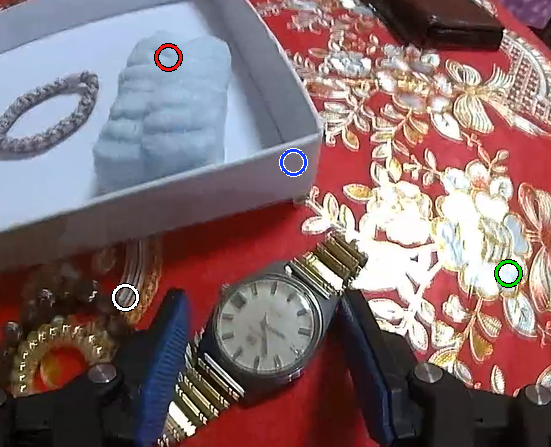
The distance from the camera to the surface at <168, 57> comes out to 14 cm.
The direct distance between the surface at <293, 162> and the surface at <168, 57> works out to 7 cm.
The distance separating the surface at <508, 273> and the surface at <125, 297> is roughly 15 cm.
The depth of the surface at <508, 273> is 14 cm.
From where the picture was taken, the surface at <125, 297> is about 13 cm away.
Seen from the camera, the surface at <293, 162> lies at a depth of 13 cm.
